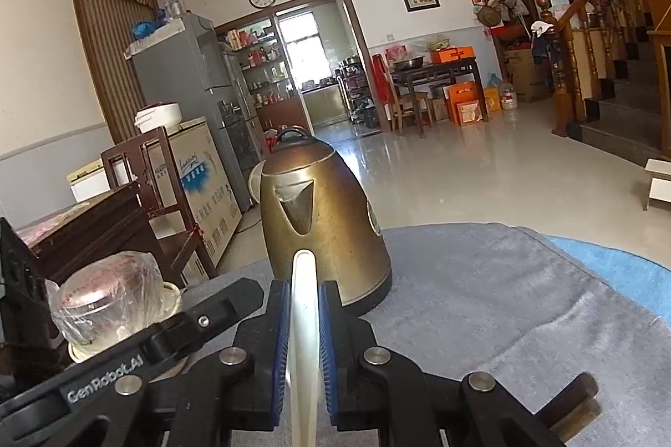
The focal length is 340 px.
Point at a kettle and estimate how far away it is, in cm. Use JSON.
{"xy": [323, 229], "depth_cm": 37.0}
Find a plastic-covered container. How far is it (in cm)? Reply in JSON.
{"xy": [111, 308], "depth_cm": 32.1}
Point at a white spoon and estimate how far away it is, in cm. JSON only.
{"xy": [303, 363], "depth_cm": 11.3}
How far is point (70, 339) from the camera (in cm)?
31.4
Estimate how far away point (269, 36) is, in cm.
397.2
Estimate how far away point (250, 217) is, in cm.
269.9
